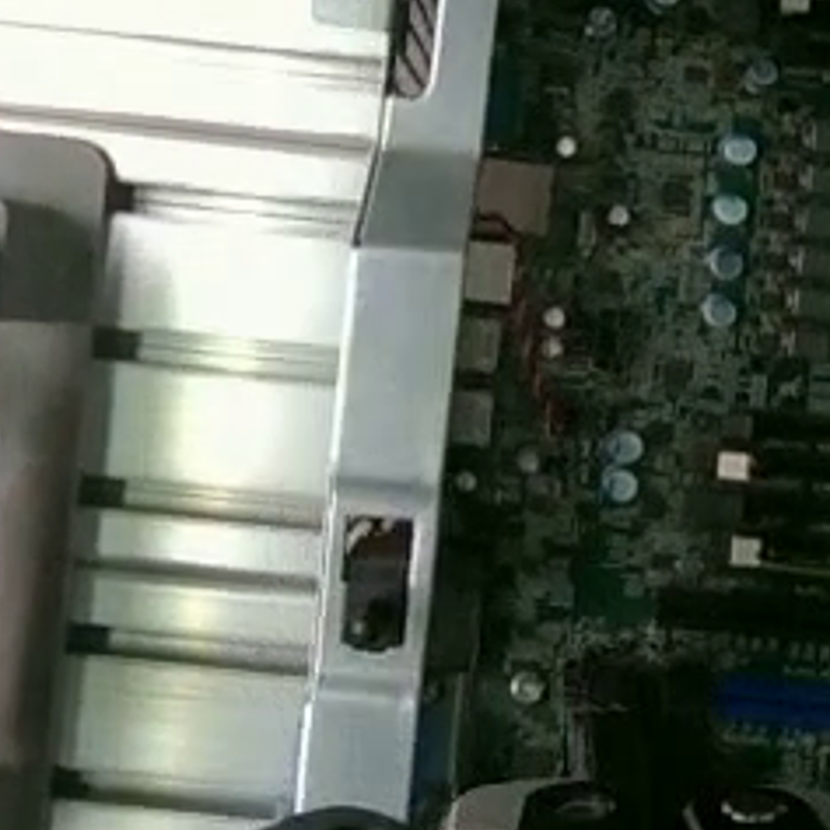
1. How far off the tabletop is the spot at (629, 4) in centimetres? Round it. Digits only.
2
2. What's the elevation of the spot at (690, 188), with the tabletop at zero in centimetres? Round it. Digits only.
2
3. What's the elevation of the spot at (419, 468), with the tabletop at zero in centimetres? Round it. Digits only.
17
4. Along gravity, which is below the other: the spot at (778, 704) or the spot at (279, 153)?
spot at (279, 153)
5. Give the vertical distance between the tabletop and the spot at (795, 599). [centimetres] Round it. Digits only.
2
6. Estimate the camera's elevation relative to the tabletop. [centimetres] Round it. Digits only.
37
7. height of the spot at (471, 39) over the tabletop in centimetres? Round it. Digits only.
15
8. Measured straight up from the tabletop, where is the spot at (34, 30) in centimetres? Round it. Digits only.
0
